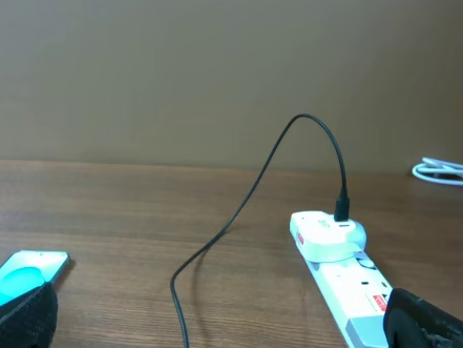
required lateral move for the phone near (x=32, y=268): Left
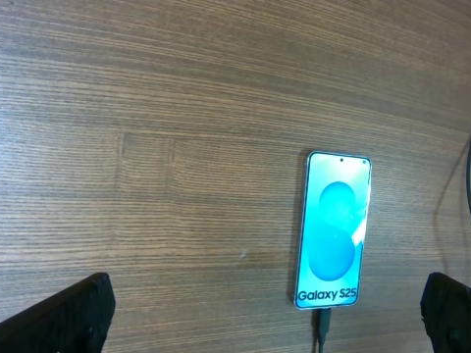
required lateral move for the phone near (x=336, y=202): Right
